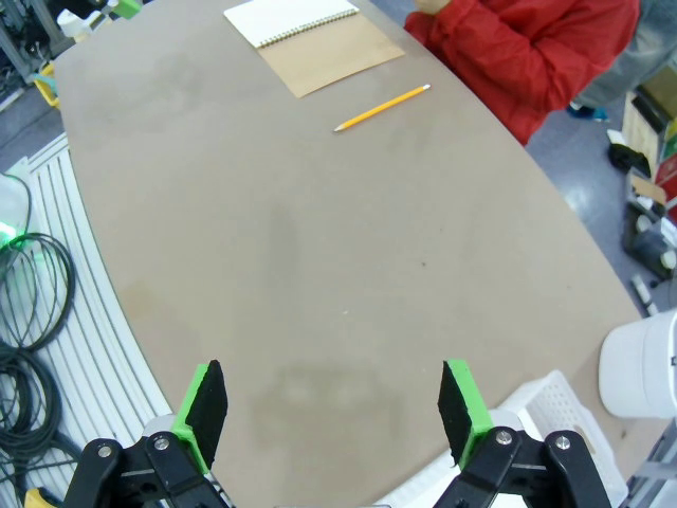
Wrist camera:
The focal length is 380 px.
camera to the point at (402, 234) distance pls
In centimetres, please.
Estimated at 47.2 centimetres.

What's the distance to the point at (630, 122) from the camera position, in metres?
I'd say 1.729 metres.

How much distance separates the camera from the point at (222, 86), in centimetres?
53.3 centimetres or so.

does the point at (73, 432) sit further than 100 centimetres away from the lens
No.

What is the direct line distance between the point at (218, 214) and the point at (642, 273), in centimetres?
Around 190.5 centimetres, point to point.

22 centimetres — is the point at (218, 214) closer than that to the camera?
No.

